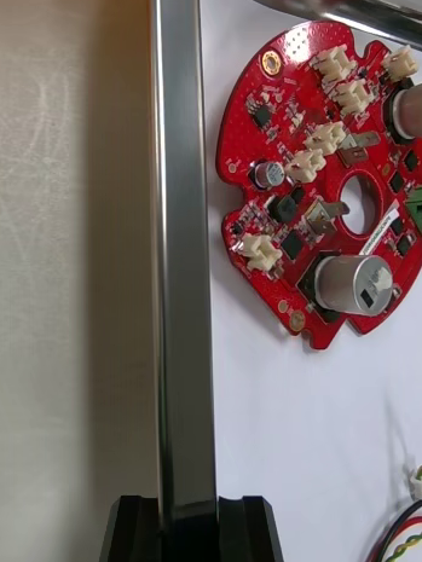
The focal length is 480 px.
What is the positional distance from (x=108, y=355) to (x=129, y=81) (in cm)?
7.9

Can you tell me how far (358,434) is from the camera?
6.63 inches

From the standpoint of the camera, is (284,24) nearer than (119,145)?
No

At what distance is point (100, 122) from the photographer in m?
0.132

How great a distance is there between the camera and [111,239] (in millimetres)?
132

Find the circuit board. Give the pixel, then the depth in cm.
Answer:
(324, 184), 15.0 cm

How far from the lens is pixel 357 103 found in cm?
15.3

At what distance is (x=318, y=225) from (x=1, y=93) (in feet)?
0.319

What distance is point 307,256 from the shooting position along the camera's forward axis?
0.148m

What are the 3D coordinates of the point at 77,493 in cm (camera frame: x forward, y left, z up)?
(12.4, 3.5, -5.6)

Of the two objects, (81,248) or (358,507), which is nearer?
(81,248)

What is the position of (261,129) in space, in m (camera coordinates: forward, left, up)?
(0.140, -0.015, 0.044)

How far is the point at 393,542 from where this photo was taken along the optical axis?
169 millimetres

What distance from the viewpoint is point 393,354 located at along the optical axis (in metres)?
0.174

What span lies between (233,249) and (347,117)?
0.060 meters

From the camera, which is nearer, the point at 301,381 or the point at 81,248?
the point at 81,248

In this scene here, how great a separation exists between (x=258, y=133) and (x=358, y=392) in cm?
9.5

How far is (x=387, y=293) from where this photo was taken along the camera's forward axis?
141 mm
